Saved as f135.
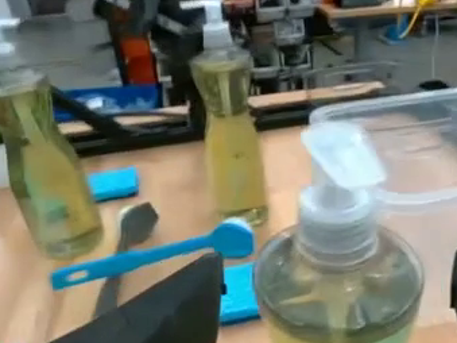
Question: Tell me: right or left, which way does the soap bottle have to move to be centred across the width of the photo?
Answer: left

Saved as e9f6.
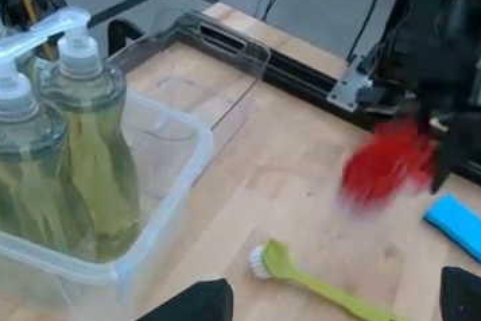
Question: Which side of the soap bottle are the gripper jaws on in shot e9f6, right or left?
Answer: right

